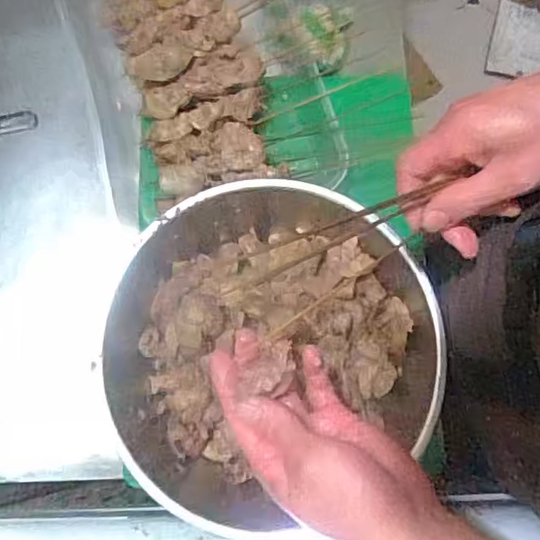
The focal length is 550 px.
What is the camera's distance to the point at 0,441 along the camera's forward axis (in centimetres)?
60.9

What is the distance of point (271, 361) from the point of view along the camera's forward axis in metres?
0.404

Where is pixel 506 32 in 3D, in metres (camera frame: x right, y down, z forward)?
(0.707, -0.714, 1.599)

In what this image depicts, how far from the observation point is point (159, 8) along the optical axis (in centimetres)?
63.6

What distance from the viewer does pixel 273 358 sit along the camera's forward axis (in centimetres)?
40.4

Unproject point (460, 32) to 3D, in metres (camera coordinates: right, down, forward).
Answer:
(0.567, -0.709, 1.587)

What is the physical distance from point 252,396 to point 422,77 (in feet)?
4.680

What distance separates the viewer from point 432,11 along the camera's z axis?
1581mm

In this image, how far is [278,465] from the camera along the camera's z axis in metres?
0.375

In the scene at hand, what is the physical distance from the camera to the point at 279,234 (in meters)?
0.596

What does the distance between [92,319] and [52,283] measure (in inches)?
2.50

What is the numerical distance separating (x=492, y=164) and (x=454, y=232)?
63 millimetres

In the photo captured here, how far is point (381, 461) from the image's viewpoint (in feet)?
1.229

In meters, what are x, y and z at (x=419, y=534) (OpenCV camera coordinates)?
(0.088, 0.153, 0.341)

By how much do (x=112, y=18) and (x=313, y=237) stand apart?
0.360 meters

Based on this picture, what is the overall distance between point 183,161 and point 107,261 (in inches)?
6.46

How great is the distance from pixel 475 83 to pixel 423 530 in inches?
59.71

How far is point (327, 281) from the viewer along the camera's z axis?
57.5 centimetres
